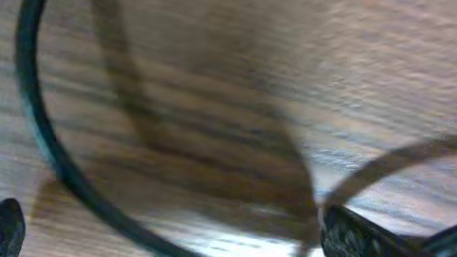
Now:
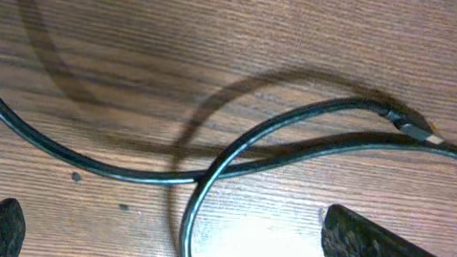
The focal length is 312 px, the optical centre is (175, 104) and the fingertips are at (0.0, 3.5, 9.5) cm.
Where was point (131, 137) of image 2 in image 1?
[242, 213]
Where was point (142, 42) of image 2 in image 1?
[267, 77]
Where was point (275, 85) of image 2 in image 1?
out of view
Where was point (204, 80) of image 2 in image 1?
[355, 138]
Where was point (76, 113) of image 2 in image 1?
[167, 171]
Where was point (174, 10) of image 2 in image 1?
[318, 31]
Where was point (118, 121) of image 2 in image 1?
[224, 188]
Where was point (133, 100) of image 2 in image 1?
[247, 160]
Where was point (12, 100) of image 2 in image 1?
[77, 147]
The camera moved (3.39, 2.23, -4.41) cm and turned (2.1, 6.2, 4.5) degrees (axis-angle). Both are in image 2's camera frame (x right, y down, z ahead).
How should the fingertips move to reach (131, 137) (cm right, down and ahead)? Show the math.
In image 1: (242, 213)
Lens distortion: small
Without the rotation = (242, 213) rotated by (-2.1, -6.2, -4.5) degrees = (217, 220)
Parallax in x = 217 - 131 = 86 px
Pixels from centre = 217 - 175 = 42 px
Depth = (focal length · move right - pixels from centre · move ahead) / parallax = (312 · 3.39 - 42 · (-4.41)) / 86 = (1057.68 - (-185.22)) / 86 = 1242.9 / 86 = 14.5 cm
Right of the camera = (x - centre x) · depth / focal length = (131 - 175) · 14.5 / 312 = -2.0 cm
Down from the camera = (y - centre y) · depth / focal length = (137 - 104) · 14.5 / 312 = 1.5 cm
From the fingertips = (right, down, depth) - fingertips = (-2.0, 1.5, 14.5) - (0.0, 3.5, 9.5) = (-2.0, -2.0, 5.0) cm
Would the fingertips close on that exact spot? no
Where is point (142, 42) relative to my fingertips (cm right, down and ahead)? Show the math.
In image 1: (267, 77)
Lens distortion: small
Without the rotation = (267, 77) rotated by (-2.1, -6.2, -4.5) degrees = (229, 83)
Parallax in x = 229 - 142 = 87 px
Pixels from centre = 229 - 175 = 54 px
Depth = (focal length · move right - pixels from centre · move ahead) / parallax = (312 · 3.39 - 54 · (-4.41)) / 87 = (1057.68 - (-238.14)) / 87 = 1295.82 / 87 = 14.9 cm
Right of the camera = (x - centre x) · depth / focal length = (142 - 175) · 14.9 / 312 = -1.6 cm
Down from the camera = (y - centre y) · depth / focal length = (42 - 104) · 14.9 / 312 = -3.0 cm
From the fingertips = (right, down, depth) - fingertips = (-1.6, -3.0, 14.9) - (0.0, 3.5, 9.5) = (-1.6, -6.5, 5.4) cm
Would the fingertips close on that exact spot? no
